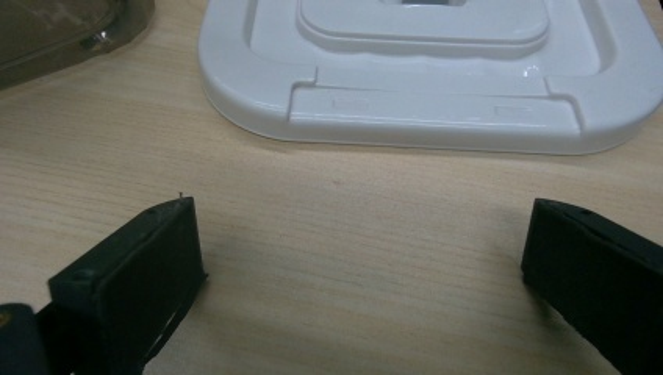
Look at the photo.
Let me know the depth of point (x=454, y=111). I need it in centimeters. 10.9 cm
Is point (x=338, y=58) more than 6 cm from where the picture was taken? Yes
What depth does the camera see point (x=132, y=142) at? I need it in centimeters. 11.6 cm
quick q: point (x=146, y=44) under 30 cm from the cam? Yes
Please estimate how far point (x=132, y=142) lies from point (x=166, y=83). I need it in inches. 1.1 in
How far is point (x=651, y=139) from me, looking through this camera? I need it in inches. 4.6 in
